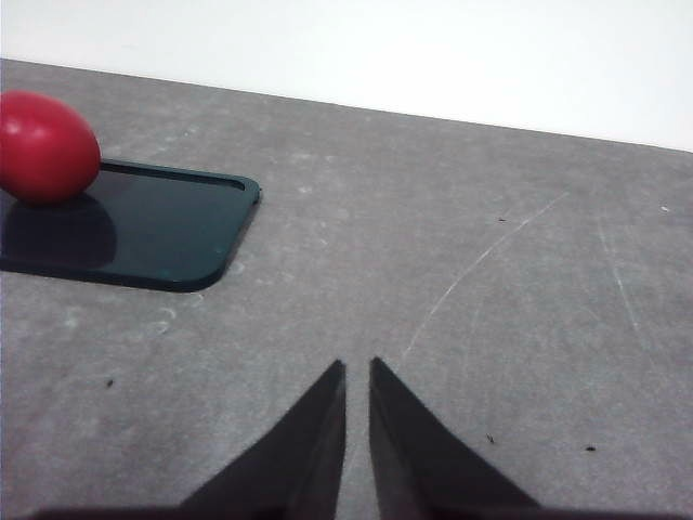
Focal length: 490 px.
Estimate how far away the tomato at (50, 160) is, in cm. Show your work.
Physical size: about 7.7 cm
Edges: (50, 96), (50, 202)
Apparent size = 202 - 96 = 106 px
Distance from the camera = focal length * physical size / apparent size = 490 * 7.7 / 106 = 35.6 cm
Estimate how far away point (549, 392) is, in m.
0.28
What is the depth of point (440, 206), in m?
0.46
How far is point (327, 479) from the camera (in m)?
0.09
